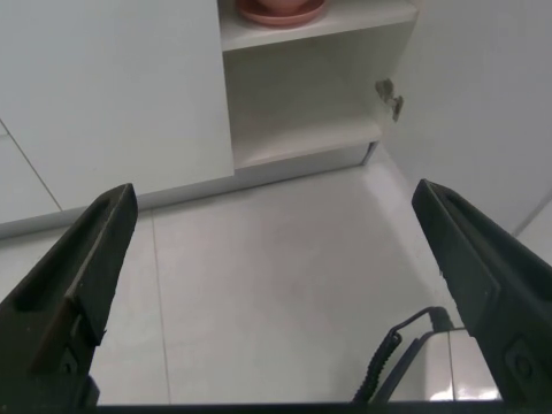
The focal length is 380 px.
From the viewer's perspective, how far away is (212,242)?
85.4cm

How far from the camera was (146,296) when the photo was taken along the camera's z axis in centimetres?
76.3

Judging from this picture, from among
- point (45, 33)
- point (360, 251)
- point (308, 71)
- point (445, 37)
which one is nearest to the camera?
point (45, 33)

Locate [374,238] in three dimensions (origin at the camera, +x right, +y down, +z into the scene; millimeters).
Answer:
(221, 72, 874)

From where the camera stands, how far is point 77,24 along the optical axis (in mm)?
515

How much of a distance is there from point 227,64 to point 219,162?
0.432m

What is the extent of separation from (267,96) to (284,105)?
0.060 metres

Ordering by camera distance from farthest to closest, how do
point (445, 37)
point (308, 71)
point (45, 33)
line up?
point (308, 71) → point (445, 37) → point (45, 33)

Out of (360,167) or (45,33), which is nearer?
(45,33)

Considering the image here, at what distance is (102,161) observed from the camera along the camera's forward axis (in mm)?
705

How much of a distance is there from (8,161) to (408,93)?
0.777 m

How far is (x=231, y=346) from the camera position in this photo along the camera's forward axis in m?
0.705

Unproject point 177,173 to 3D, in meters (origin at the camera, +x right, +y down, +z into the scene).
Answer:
(-0.209, -0.072, 0.786)

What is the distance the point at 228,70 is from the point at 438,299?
0.796 meters

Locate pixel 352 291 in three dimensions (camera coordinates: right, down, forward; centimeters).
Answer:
(15.6, 17.4, 78.8)

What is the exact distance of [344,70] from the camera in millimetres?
985

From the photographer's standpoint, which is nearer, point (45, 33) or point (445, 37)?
point (45, 33)

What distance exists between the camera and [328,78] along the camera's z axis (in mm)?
1064

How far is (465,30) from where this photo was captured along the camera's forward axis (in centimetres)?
61.8

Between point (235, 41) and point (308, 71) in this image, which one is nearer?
point (235, 41)

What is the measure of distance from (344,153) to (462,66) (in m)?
0.375

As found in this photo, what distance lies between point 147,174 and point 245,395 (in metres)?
0.464

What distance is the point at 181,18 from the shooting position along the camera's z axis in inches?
21.93
